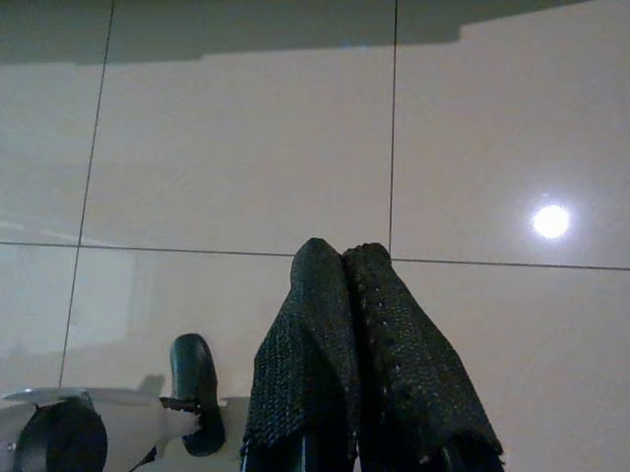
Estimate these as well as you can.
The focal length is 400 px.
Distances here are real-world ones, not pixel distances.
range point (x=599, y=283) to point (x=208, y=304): 63 centimetres
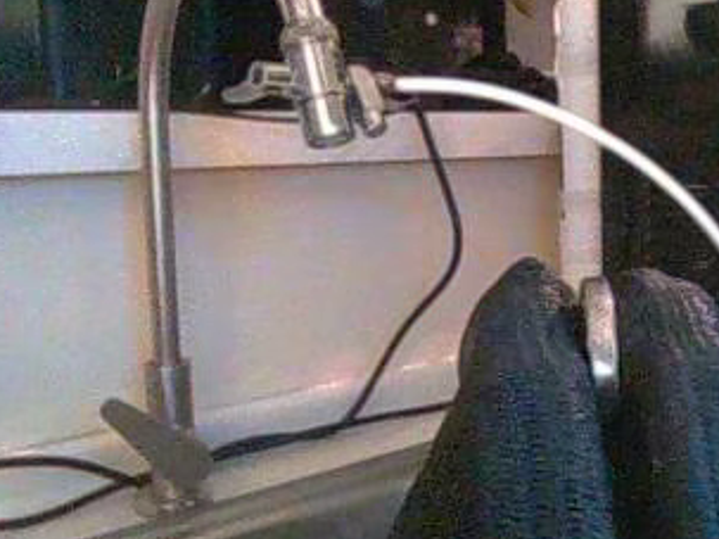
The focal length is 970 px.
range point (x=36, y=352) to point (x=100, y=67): 20 centimetres
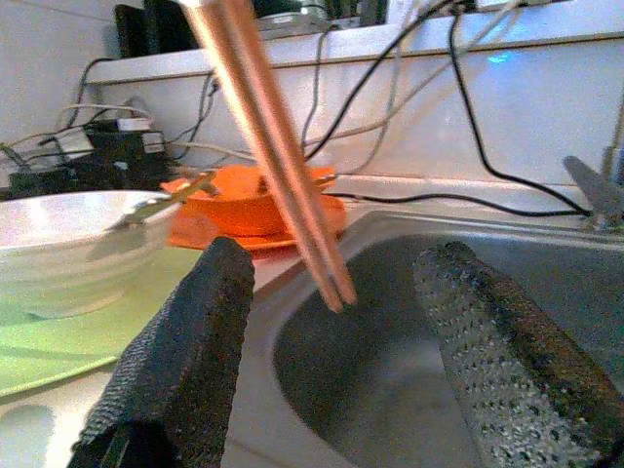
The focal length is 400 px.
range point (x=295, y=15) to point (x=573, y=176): 38 centimetres
